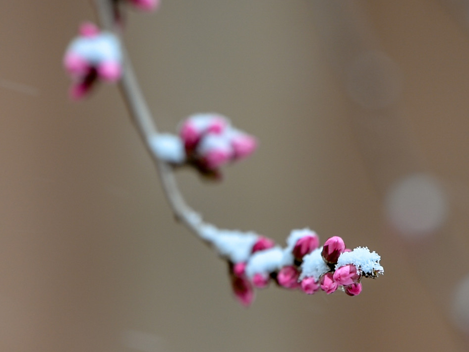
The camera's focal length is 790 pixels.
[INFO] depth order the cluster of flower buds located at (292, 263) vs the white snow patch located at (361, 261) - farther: the cluster of flower buds
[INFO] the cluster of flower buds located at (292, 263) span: 3.9 centimeters
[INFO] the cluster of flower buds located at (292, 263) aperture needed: 1.3 centimeters
